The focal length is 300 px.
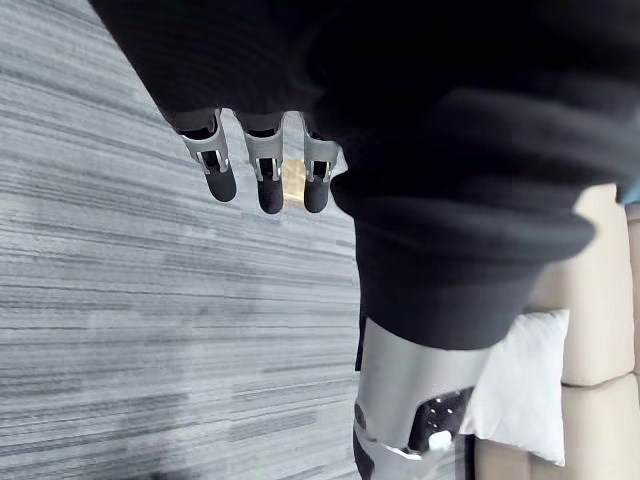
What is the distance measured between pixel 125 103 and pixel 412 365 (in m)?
0.614

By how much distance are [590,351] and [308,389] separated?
799 millimetres

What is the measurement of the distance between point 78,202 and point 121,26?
20.05 inches

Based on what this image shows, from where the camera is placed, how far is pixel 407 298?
6.1 cm

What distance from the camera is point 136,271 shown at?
0.493 meters

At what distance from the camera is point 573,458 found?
2.789 feet

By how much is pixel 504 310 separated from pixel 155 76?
0.344 ft

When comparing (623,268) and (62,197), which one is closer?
(62,197)

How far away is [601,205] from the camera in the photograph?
885 millimetres

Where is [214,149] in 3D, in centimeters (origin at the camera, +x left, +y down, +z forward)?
(5.2, -4.6, 13.9)

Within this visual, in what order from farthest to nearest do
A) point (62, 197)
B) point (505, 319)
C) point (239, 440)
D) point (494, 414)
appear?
point (494, 414)
point (239, 440)
point (62, 197)
point (505, 319)

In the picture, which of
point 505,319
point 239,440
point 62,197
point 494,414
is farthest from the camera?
point 494,414

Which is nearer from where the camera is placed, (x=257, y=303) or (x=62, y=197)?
(x=62, y=197)

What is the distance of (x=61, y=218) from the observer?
44.4 cm

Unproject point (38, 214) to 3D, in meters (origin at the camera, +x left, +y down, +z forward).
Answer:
(0.410, -0.048, 0.430)

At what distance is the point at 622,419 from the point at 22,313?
1.341m

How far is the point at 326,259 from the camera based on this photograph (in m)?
0.721

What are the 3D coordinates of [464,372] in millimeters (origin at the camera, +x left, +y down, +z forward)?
(-32, 29, 72)

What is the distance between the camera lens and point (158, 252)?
1.685ft

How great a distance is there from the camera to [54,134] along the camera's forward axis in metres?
0.446

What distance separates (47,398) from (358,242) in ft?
1.870

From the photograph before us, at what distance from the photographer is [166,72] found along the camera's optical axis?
79 mm

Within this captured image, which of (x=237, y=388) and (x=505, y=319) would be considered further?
(x=237, y=388)
